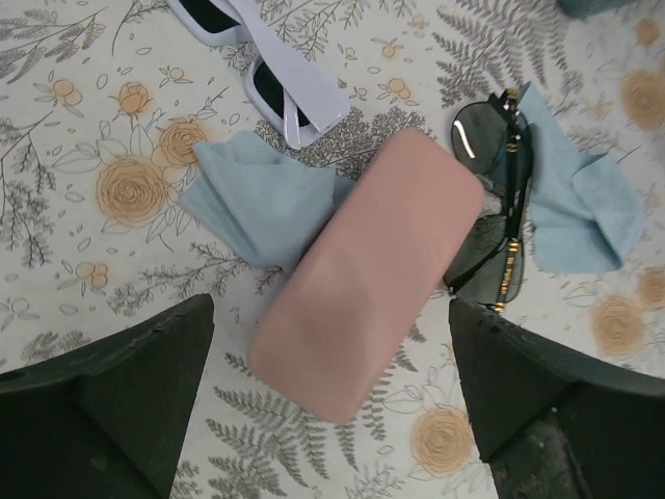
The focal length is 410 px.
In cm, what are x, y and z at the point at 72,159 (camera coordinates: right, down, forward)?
(-15.0, -5.4, 22.9)

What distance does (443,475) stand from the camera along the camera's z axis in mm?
245

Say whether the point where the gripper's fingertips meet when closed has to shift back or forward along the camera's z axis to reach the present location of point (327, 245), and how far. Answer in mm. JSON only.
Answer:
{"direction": "forward", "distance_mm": 65}

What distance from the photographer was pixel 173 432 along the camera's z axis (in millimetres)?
115

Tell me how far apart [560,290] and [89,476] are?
280 mm

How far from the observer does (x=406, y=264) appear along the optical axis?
0.733 feet

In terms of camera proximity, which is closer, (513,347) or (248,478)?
(513,347)

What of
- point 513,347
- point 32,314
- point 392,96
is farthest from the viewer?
point 392,96

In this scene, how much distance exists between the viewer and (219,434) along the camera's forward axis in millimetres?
226

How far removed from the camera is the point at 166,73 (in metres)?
0.244

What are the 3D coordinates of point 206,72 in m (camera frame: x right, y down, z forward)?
(-0.079, -0.112, 0.248)

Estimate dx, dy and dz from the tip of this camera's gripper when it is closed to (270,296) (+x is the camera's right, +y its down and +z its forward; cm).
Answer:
(-3.5, 0.6, 9.0)

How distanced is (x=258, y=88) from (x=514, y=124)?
16.0 centimetres

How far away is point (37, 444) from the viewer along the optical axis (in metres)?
0.063

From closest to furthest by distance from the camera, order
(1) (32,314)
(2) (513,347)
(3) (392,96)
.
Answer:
(2) (513,347), (1) (32,314), (3) (392,96)

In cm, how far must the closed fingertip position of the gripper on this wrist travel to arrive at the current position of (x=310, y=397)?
7.9

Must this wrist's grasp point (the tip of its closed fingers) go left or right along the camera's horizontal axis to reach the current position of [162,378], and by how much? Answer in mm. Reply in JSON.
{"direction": "left", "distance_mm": 44}

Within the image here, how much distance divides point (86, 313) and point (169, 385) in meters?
0.142

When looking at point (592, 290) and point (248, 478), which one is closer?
point (248, 478)

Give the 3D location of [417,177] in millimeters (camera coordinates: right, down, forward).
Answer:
(47, -43, 229)

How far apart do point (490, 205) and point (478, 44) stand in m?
0.116

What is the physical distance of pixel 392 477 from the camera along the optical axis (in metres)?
0.239

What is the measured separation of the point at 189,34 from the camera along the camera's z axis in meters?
0.249

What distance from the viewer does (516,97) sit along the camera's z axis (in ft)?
0.840

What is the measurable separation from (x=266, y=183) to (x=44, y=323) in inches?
5.62

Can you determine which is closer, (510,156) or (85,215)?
(85,215)

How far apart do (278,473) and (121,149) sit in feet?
0.682
